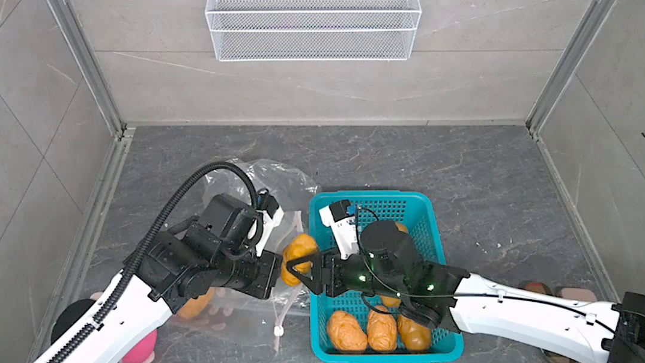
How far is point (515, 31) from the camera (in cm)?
105.0
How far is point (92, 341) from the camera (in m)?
0.435
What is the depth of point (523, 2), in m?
0.997
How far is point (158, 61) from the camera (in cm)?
110.1
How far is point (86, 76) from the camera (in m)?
1.095
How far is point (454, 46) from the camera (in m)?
1.083
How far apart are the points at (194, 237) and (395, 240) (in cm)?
26.7
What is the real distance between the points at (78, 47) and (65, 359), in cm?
82.6
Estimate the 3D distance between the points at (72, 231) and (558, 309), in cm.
103.2
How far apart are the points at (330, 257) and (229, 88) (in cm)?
65.5
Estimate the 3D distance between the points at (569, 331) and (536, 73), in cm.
85.4
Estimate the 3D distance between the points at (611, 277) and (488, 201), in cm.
30.5
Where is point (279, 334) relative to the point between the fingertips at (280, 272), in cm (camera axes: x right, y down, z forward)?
0.0, 9.9, -1.1
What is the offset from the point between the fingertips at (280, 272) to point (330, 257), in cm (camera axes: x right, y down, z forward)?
8.0, -3.7, -5.6
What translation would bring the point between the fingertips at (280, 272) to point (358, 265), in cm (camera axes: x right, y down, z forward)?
12.4, -2.5, -5.3
